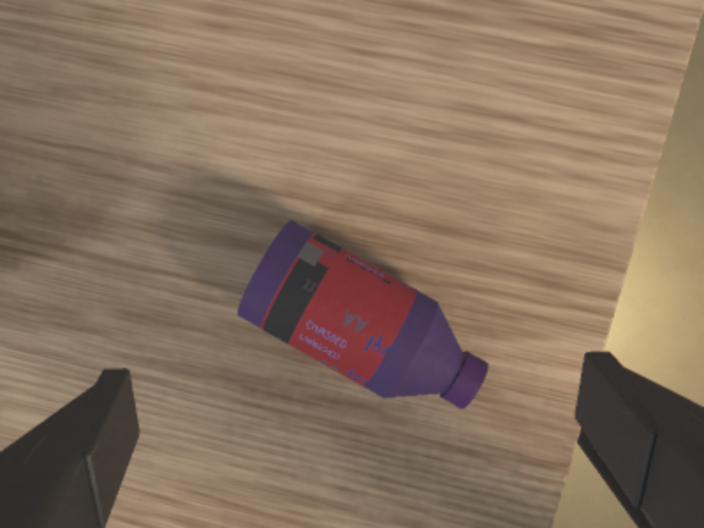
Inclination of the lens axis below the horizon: 83 deg
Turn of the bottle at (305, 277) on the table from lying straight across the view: 29 deg
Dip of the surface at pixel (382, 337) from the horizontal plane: 9 deg
